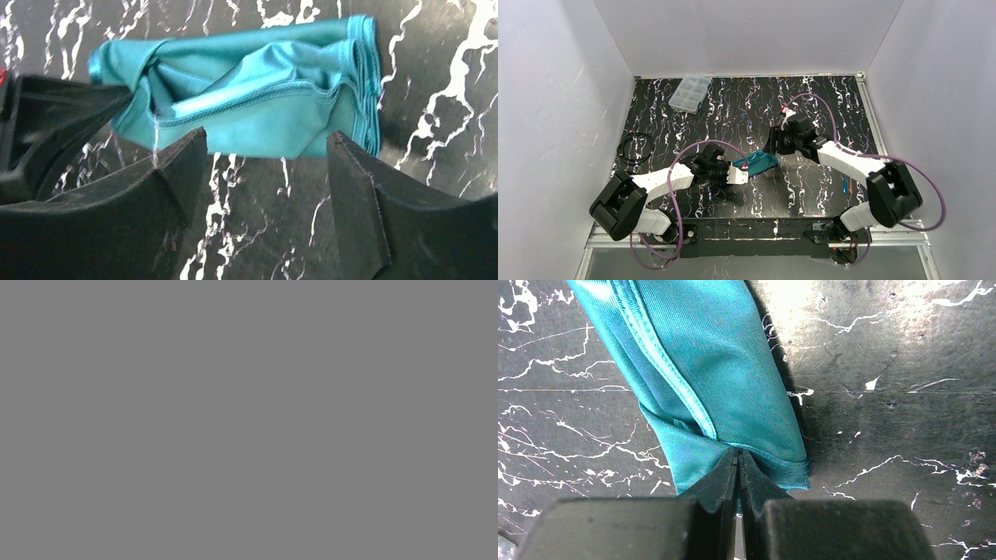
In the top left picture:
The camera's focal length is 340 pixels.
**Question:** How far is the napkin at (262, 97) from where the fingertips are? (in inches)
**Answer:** 2.6

